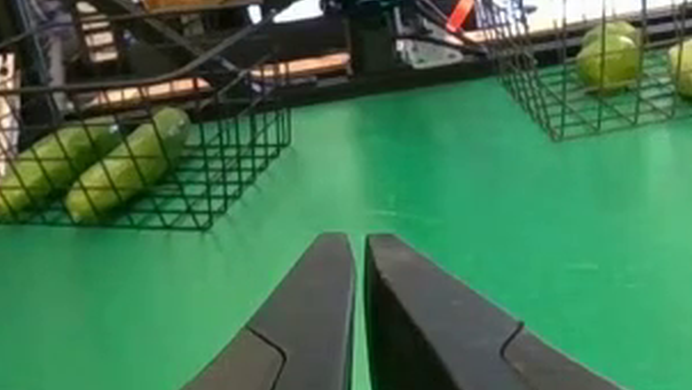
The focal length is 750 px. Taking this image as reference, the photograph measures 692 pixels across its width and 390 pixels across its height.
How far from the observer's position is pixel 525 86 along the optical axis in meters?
0.71

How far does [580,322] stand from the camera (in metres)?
0.39

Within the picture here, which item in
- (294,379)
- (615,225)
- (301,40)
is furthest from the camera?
(301,40)

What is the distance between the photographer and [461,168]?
574mm

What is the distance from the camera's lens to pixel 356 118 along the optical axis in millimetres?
713

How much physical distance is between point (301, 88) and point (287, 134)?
0.10 metres

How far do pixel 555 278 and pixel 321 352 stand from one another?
37.6 cm

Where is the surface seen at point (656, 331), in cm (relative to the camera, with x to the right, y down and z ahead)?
(15.0, 6.5, 37.1)

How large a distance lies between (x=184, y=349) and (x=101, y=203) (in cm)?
21.5

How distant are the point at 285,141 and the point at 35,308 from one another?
0.928 feet

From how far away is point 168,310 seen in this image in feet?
1.51

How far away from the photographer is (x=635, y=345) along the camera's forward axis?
36.5cm

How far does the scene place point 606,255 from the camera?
1.434 ft

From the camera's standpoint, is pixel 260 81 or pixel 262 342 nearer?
pixel 262 342

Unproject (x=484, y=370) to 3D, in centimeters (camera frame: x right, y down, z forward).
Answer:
(1.2, 1.6, 6.8)

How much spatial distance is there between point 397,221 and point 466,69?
309 mm

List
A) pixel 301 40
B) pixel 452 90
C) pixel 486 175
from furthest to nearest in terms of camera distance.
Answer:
pixel 301 40 → pixel 452 90 → pixel 486 175

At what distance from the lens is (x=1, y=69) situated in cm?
75.3

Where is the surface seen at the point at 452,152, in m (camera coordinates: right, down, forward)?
(0.085, -0.035, 0.603)

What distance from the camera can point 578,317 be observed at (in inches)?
15.40

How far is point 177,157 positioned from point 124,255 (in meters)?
0.15

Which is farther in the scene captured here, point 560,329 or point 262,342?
point 560,329

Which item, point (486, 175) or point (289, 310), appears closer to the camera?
point (289, 310)
